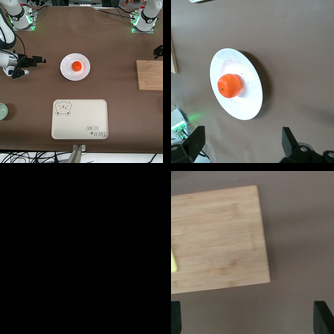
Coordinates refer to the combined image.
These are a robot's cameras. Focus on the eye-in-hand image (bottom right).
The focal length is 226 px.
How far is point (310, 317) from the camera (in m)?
0.59
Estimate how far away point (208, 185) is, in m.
0.52
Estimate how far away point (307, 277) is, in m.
0.56
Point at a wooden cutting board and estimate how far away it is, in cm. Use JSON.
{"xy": [199, 239], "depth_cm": 53.0}
